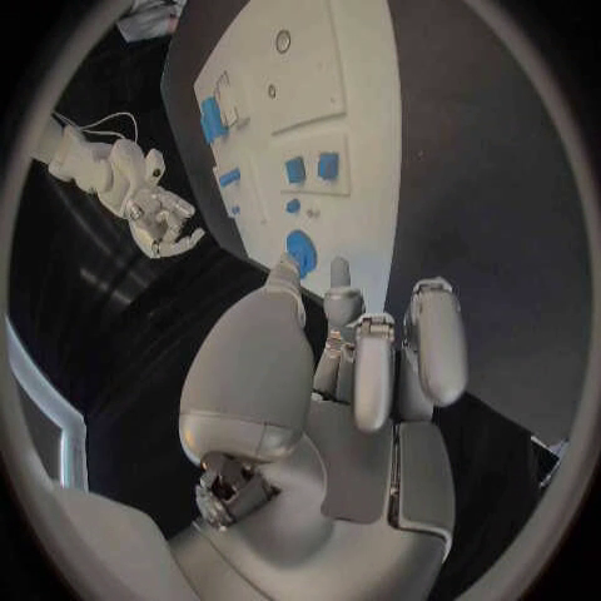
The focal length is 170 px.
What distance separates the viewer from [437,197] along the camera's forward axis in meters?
0.107

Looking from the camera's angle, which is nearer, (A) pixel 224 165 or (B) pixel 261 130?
(B) pixel 261 130

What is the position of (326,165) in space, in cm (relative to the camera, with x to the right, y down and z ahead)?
(2.2, -10.2, 14.0)

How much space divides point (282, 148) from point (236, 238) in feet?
0.973

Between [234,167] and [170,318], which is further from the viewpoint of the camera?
[170,318]

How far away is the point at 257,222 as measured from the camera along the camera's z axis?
0.301 m

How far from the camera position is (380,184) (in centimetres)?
13.5

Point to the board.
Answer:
[363,113]

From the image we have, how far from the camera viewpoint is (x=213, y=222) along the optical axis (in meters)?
0.492

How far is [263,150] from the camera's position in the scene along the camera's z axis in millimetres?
194

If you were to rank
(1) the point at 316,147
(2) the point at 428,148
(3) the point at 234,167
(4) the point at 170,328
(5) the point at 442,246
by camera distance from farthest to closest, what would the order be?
(4) the point at 170,328, (3) the point at 234,167, (1) the point at 316,147, (5) the point at 442,246, (2) the point at 428,148

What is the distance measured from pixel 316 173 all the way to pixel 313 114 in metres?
0.052

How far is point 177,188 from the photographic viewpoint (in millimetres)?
458

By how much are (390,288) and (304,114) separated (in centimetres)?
18.2

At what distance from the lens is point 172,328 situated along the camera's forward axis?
0.700 m

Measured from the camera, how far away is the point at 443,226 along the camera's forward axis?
11.5cm

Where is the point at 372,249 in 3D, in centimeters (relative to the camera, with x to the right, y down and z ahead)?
(7.9, -4.7, 18.0)

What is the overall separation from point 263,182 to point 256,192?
2.8cm
